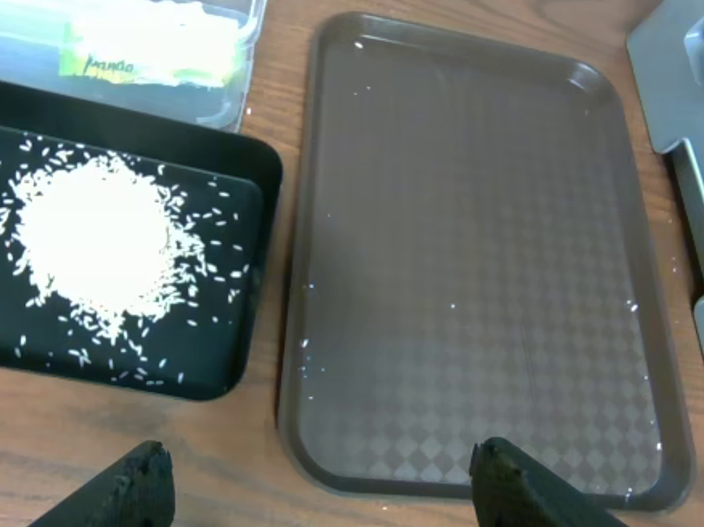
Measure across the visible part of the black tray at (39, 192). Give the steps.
True size ≈ 18.4 cm
Edges: (6, 365), (58, 95)
Apparent size = sqrt((58 - 6)^2 + (365 - 95)^2) = 275 px
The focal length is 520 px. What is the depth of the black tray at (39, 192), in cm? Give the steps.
Depth = focal length * true size / apparent size = 520 * 18.4 / 275 = 34.8 cm
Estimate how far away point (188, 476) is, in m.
0.32
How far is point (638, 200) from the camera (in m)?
0.46
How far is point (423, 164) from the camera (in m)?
0.44
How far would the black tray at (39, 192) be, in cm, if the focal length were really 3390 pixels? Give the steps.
Depth = focal length * true size / apparent size = 3390 * 18.4 / 275 = 226.8 cm
